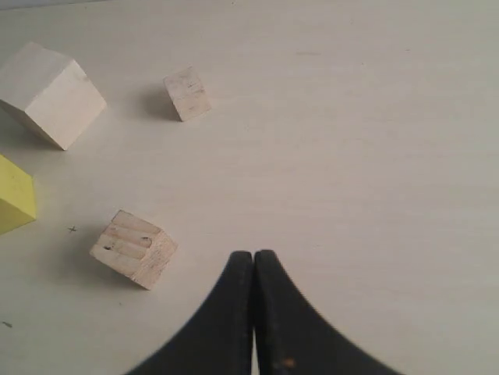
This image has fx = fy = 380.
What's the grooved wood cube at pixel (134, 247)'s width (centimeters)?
roughly 6.9 cm
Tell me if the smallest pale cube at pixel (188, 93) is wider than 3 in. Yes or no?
no
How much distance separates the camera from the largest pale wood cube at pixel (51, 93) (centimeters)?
Approximately 43.0 cm.
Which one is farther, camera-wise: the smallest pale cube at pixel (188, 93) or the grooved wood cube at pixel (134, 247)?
The smallest pale cube is further.
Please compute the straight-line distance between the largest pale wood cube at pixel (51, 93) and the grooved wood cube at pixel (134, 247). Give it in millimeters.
Just about 211 mm.
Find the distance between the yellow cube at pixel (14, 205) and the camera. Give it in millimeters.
Maybe 404 mm.
